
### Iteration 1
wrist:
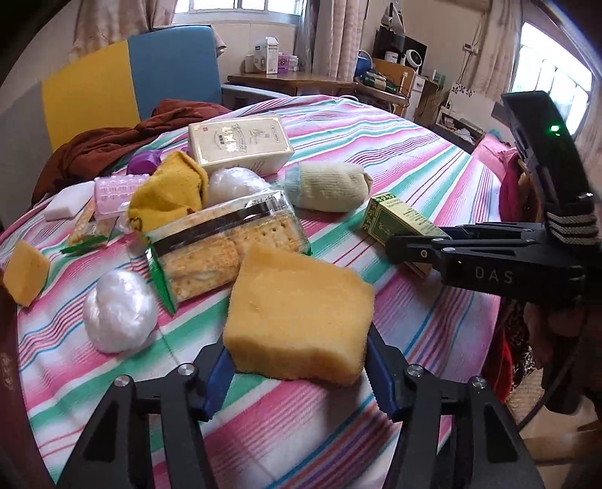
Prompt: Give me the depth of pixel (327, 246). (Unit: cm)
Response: It's about 18.2 cm away.


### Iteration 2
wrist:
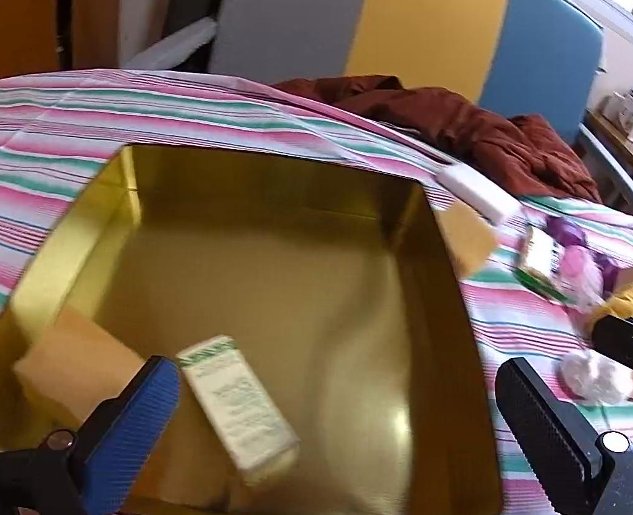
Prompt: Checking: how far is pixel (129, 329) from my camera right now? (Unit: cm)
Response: Looks like 23.3 cm.

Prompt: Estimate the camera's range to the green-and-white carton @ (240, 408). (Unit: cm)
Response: About 17.1 cm from the camera.

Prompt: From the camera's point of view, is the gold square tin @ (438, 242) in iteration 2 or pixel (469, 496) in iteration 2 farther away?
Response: The gold square tin @ (438, 242) in iteration 2 is farther.

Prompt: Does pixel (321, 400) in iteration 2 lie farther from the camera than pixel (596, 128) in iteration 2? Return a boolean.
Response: False

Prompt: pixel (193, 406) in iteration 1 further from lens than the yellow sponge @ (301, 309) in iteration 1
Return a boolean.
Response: False

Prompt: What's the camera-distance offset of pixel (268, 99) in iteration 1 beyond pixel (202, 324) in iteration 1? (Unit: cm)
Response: It's 50.7 cm farther away.

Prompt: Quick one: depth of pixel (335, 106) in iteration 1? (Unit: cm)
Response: 51.0 cm, roughly.

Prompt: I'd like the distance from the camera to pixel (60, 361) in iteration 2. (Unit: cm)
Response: Pixel (60, 361) in iteration 2 sits about 17.0 cm away.

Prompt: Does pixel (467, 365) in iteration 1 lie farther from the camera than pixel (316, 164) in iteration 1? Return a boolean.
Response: False

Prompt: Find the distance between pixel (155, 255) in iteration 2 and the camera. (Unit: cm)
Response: It's roughly 28.2 cm from the lens.

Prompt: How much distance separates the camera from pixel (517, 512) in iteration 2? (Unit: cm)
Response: 17.6 cm.

